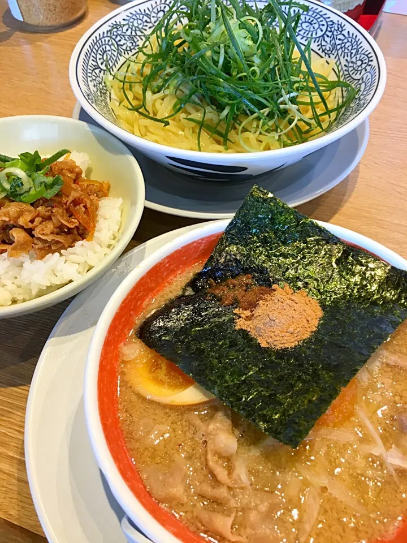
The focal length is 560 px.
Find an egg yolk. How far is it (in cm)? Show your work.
Pixel: (159, 374)
Edges: (135, 358), (184, 389)
Size in the image = √((184 - 135)² + (389 - 358)²) = 58 px
Physical size ≈ 2.8 cm
Depth = focal length · physical size / size in the image = 560 · 2.8 / 58 = 27.0 cm
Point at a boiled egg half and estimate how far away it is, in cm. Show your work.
Pixel: (160, 377)
Edges: (122, 352), (203, 402)
Size in the image = √((203 - 122)² + (402 - 352)²) = 95 px
Physical size ≈ 4.6 cm
Depth = focal length · physical size / size in the image = 560 · 4.6 / 95 = 27.1 cm
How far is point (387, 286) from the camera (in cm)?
27.2
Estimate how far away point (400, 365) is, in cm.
27.4
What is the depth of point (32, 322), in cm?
33.1
